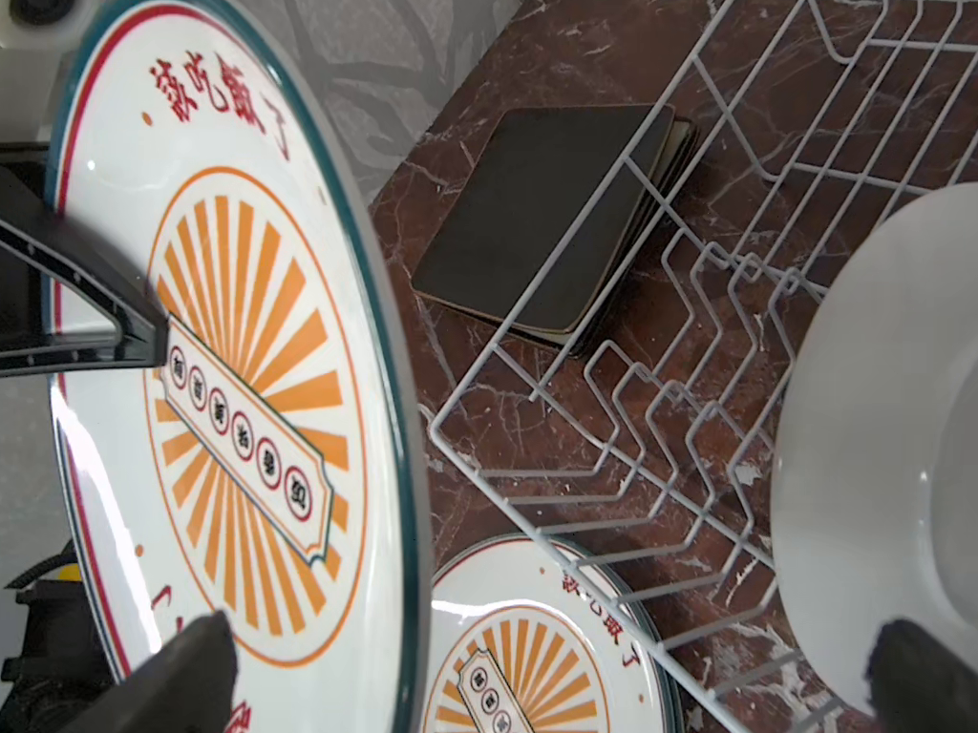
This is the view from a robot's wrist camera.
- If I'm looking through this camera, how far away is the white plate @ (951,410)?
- Somewhere near 8.4 in.
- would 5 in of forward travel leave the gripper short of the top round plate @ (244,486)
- no
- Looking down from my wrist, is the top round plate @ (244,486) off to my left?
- yes
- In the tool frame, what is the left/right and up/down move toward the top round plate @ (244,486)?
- The gripper should go 3.0 in to the left and 1.4 in down.
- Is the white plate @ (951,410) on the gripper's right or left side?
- My answer: right.
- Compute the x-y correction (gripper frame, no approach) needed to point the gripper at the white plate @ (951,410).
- The alignment correction needed for the white plate @ (951,410) in gripper coordinates is 5.4 in to the right and 1.8 in down.
